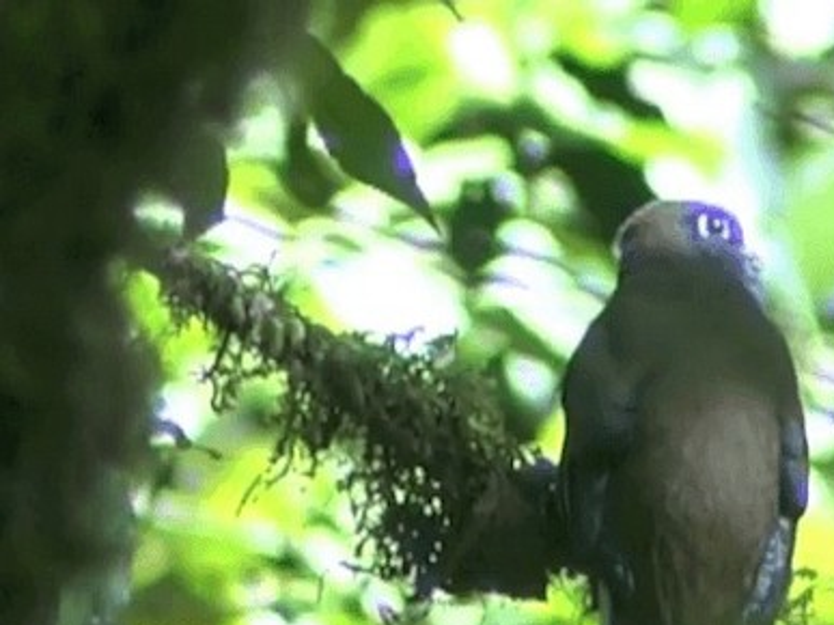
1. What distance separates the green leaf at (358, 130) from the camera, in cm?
around 124.6 cm
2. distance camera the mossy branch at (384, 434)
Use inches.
around 55.6 in
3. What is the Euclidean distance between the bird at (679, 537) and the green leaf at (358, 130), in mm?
around 264 mm
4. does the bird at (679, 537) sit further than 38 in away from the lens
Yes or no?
yes
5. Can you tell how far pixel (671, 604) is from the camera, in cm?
around 140.1 cm
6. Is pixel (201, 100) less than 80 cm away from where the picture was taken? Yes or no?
no
